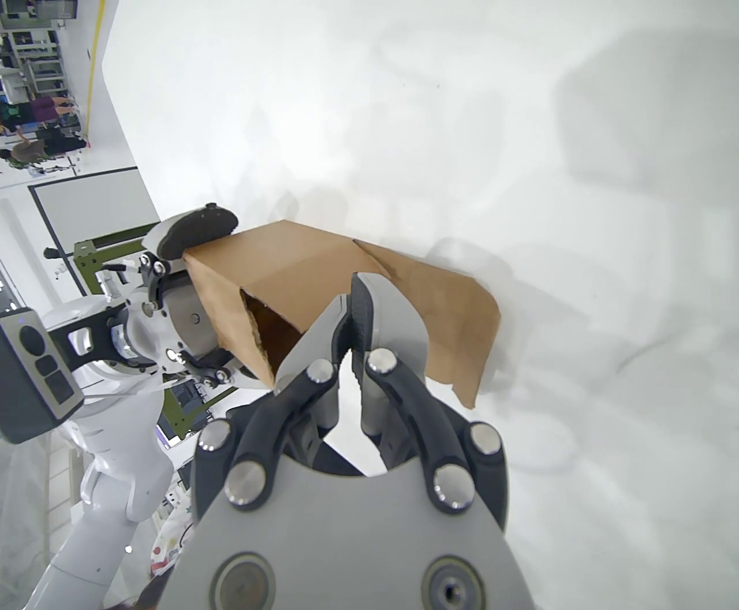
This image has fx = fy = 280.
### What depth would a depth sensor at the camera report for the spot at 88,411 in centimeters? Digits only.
27.3

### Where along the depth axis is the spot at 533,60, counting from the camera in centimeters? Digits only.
8.3

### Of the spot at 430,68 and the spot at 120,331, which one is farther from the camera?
spot at 120,331

